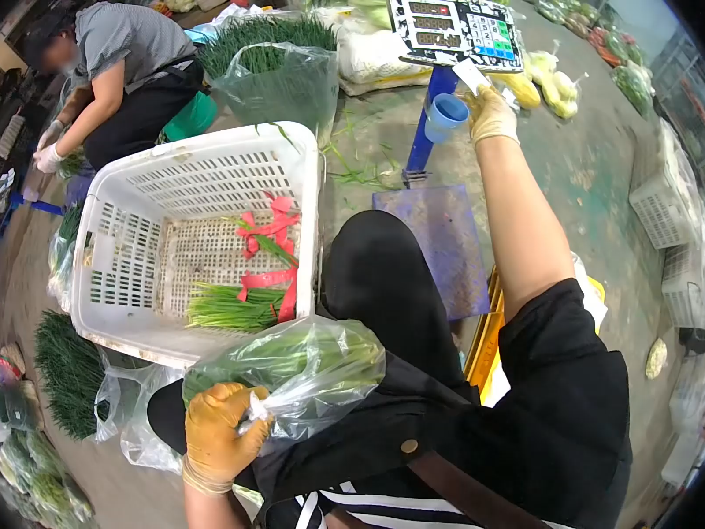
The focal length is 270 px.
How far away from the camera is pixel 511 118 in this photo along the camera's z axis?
0.279 m

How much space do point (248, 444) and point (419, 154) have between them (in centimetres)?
70.3

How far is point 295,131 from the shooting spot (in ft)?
1.528

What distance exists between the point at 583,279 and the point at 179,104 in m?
1.310

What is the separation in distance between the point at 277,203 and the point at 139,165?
0.442m

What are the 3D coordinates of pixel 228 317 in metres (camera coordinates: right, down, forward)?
(-0.356, 0.153, 0.714)

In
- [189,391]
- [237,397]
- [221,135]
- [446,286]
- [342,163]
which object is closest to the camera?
[237,397]

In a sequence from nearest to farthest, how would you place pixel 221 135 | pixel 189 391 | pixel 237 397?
1. pixel 237 397
2. pixel 189 391
3. pixel 221 135

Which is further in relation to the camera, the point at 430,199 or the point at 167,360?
the point at 430,199

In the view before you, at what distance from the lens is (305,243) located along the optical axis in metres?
0.435

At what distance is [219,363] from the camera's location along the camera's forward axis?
11.83 inches

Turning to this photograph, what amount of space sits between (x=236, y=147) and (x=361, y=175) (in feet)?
1.355

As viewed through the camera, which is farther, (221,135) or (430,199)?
(430,199)

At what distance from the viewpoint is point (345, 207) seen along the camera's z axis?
811 mm

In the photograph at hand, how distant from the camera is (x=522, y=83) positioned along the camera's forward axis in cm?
72.8

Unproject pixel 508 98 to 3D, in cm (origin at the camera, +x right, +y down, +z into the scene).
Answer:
(59.8, -62.2, 75.8)

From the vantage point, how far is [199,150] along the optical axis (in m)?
0.503

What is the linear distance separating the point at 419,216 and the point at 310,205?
37.2cm

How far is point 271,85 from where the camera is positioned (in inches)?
21.38

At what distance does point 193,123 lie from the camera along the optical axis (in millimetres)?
832

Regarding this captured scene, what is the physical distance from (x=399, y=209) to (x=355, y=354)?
1.705ft

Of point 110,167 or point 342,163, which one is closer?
point 110,167

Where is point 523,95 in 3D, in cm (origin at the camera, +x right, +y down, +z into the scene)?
(68.0, -65.6, 74.8)
